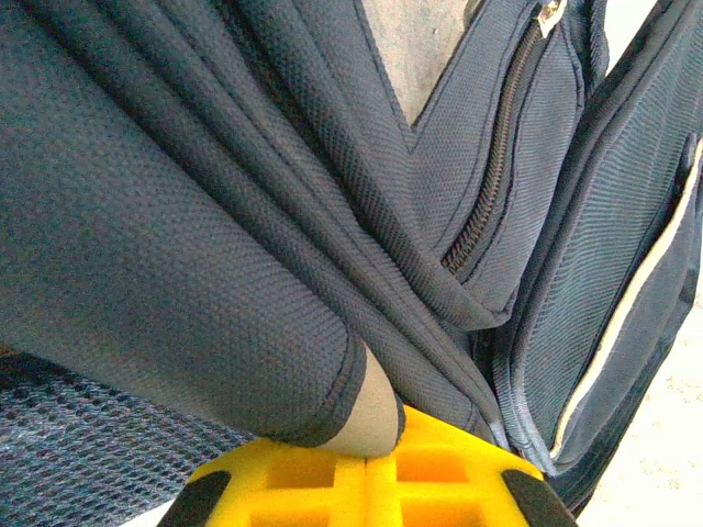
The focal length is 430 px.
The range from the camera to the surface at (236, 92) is 7.0 centimeters.
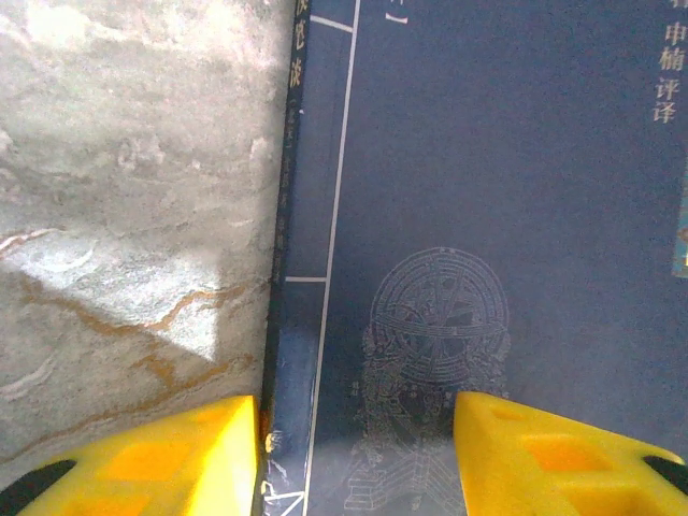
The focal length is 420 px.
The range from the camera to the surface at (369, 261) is 9.0 centimeters.
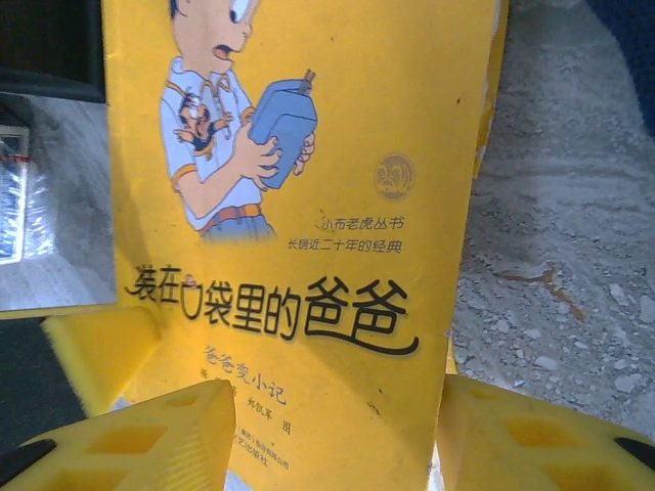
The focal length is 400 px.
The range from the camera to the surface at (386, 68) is 9.0 centimeters.
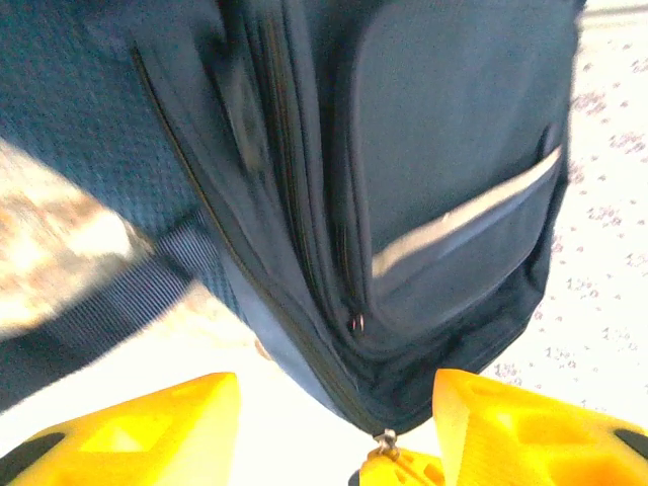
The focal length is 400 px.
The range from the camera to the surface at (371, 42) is 14.1 centimeters.
